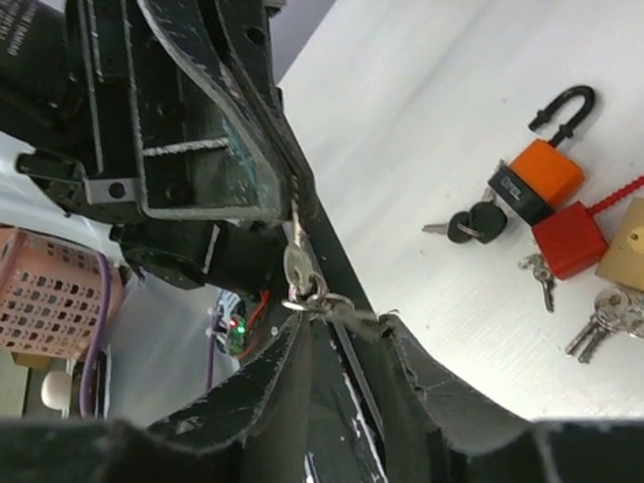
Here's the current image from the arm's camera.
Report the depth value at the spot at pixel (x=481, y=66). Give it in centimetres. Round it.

Approximately 41 centimetres.

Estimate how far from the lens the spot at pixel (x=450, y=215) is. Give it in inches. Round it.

The camera is 15 inches from the spot at pixel (x=450, y=215).

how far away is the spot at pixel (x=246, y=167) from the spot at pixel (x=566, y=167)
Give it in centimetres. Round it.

roughly 22 centimetres

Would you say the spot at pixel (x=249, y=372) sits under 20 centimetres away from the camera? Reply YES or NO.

YES.

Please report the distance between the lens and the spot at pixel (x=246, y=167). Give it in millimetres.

Its depth is about 157 millimetres.

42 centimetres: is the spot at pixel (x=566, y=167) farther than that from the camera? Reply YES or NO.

NO.

